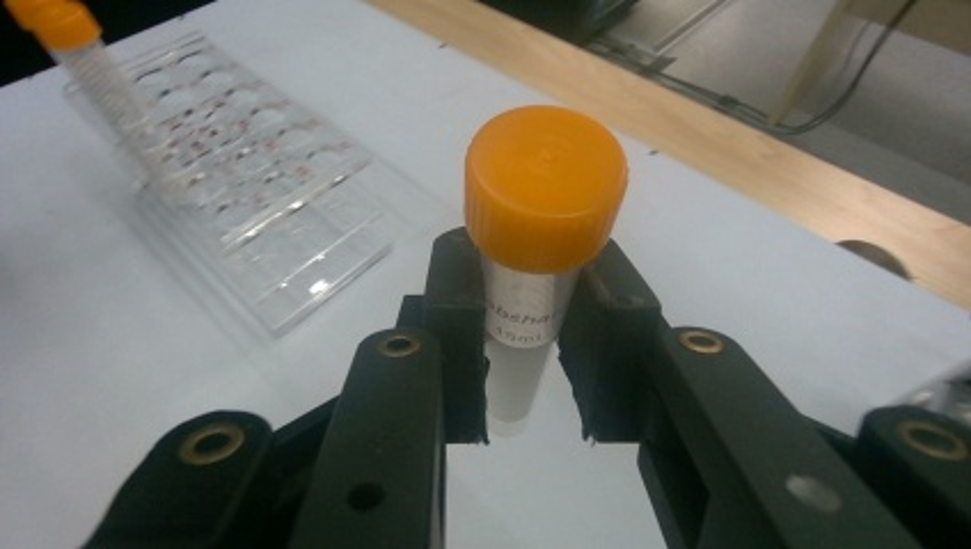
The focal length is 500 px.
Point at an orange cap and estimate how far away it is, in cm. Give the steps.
Position in the image: (543, 158)
Edges: (546, 106), (546, 271)
Size in pixels = 271 - 106 = 165 px
Actual size ~ 2.1 cm
Distance from the camera = focal length * actual size / size in pixels = 500 * 2.1 / 165 = 6.4 cm
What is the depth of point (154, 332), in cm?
25.7
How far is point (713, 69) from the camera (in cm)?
161.6
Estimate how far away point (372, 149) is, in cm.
34.0
